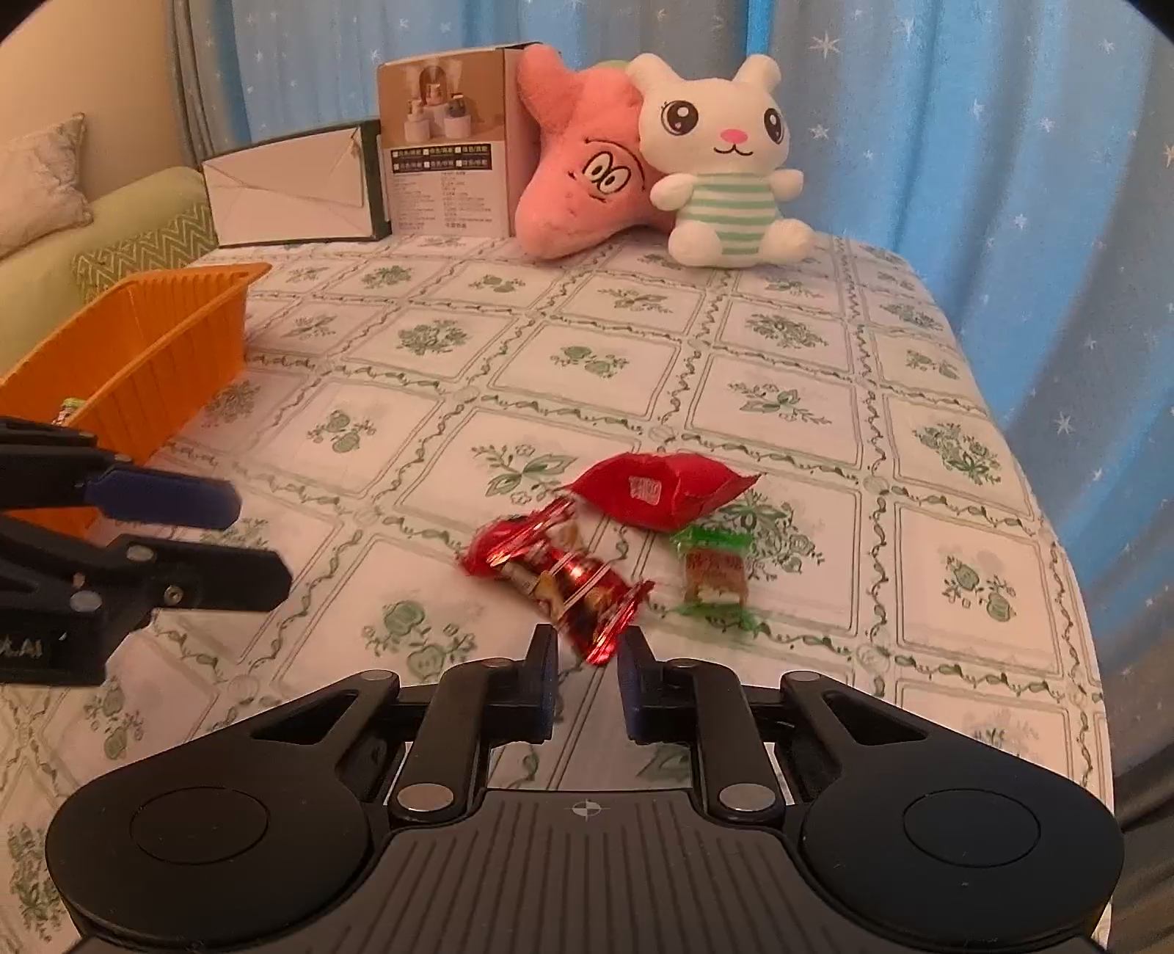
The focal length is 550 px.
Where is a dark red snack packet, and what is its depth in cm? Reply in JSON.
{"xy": [654, 492], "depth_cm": 19.5}
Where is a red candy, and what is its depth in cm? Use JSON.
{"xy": [585, 597], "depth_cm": 15.9}
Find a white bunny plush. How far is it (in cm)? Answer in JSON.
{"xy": [719, 140], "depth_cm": 32.0}
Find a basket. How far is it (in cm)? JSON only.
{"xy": [152, 349], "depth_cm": 20.9}
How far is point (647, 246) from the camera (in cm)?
42.2
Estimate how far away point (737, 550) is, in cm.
18.5
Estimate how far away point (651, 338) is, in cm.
30.5
